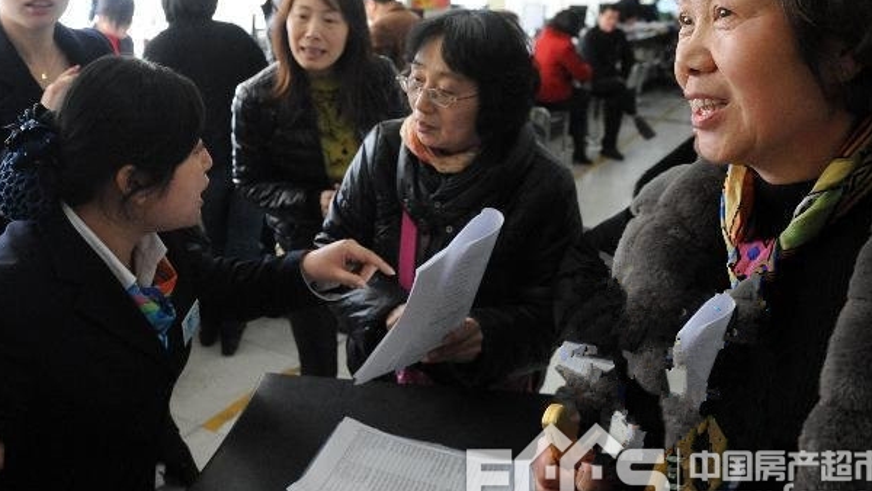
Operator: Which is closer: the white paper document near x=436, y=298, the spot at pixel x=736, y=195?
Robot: spot at pixel x=736, y=195
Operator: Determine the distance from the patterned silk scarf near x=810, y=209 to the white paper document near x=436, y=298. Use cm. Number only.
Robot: 44.9
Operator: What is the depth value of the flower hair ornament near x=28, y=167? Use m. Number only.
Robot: 1.093
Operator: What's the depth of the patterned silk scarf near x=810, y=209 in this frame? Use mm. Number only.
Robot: 882
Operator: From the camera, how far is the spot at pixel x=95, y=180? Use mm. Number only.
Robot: 1145
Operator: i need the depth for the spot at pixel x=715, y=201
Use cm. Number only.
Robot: 101.5
